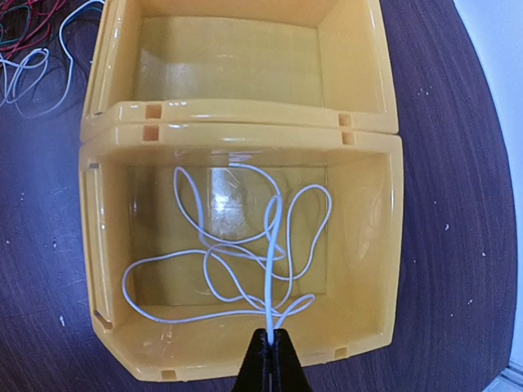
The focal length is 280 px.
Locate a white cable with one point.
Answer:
(271,269)

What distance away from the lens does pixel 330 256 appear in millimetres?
201

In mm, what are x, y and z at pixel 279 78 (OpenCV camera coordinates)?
(10, -87, 198)

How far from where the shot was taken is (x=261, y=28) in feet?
0.64

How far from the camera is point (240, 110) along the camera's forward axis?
11.5 cm

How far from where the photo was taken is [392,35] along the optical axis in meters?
0.23

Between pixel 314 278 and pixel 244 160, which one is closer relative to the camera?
pixel 244 160

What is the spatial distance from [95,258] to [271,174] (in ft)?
0.42

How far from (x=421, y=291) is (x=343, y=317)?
0.13 m

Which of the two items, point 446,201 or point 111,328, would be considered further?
point 446,201

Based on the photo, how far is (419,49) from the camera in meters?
0.23

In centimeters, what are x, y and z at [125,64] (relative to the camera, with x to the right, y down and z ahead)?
(-9.1, -8.4, 15.1)

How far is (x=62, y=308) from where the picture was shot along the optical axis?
16.2 cm

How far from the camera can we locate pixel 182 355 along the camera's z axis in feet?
0.38

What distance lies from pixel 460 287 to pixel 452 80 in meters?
0.23

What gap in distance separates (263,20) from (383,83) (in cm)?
12.0

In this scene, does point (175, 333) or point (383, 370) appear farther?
point (383, 370)

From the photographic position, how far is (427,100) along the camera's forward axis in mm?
234
